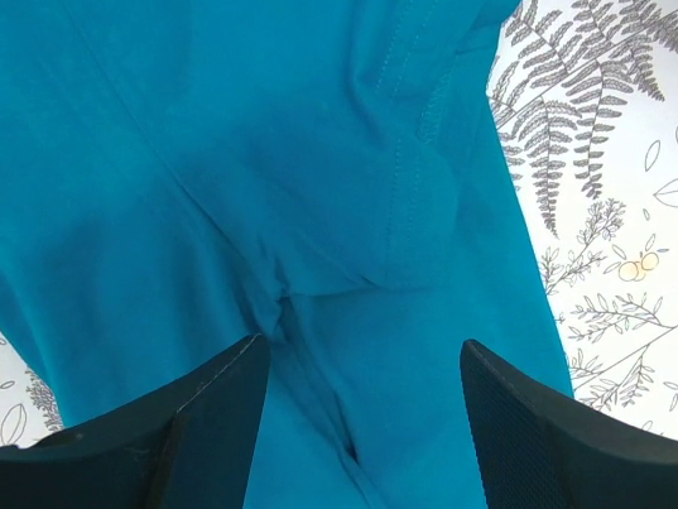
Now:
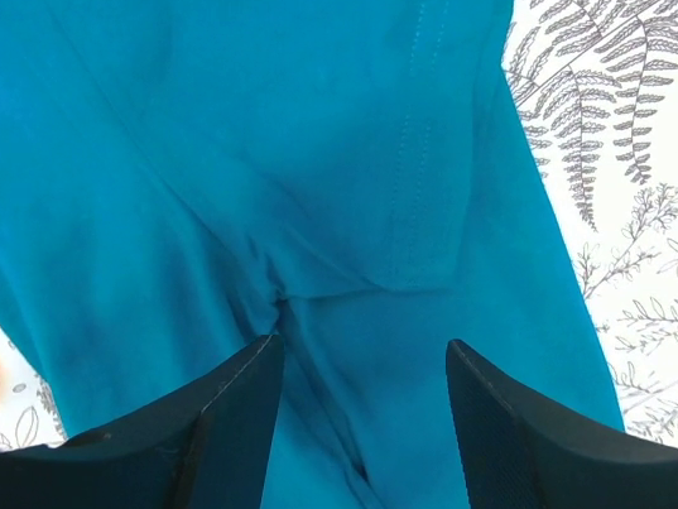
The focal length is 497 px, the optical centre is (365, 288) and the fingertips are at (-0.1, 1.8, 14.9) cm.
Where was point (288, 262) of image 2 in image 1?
[296, 262]
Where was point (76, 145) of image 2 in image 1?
[88, 146]
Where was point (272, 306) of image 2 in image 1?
[276, 303]
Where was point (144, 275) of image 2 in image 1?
[154, 274]
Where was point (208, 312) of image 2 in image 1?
[217, 309]
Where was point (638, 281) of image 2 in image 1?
[588, 279]
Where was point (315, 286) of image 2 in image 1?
[319, 284]
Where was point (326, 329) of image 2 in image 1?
[326, 323]
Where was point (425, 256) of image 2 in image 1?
[418, 259]
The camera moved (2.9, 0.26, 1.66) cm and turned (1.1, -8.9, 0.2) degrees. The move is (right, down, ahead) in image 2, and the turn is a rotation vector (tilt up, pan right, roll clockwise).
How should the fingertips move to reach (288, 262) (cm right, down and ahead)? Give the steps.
In image 1: (296, 262)
Lens distortion: small
Corrected for the turn = (296, 262) rotated by (-1.1, 8.9, -0.2) degrees = (374, 272)
Shift in x = 374 - 288 = 86 px
Pixels from centre = 374 - 365 = 9 px
Depth = (focal length * move right - pixels from centre * move ahead) / shift = (497 * 2.9 - 9 * 1.66) / 86 = (1441.3 - 14.94) / 86 = 1426.36 / 86 = 16.6 cm
Right of the camera = (x - centre x) * depth / focal length = (288 - 365) * 16.6 / 497 = -2.6 cm
Down from the camera = (y - centre y) * depth / focal length = (262 - 288) * 16.6 / 497 = -0.9 cm
From the fingertips = (right, down, depth) - fingertips = (-2.6, -0.9, 16.6) - (-0.1, 1.8, 14.9) = (-2.5, -2.7, 1.7) cm
Is that point where the fingertips would close? no
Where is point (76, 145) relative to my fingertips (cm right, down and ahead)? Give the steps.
In image 1: (88, 146)
Lens distortion: small
Corrected for the turn = (88, 146) rotated by (-1.1, 8.9, -0.2) degrees = (182, 166)
Shift in x = 182 - 76 = 106 px
Pixels from centre = 182 - 365 = -183 px
Depth = (focal length * move right - pixels from centre * move ahead) / shift = (497 * 2.9 - (-183) * 1.66) / 106 = (1441.3 - (-303.78)) / 106 = 1745.08 / 106 = 16.5 cm
Right of the camera ~ -9.8 cm
Down from the camera ~ -4.8 cm
From the fingertips = (right, down, depth) - fingertips = (-9.8, -4.8, 16.5) - (-0.1, 1.8, 14.9) = (-9.7, -6.6, 1.6) cm
Is that point where the fingertips would close? no
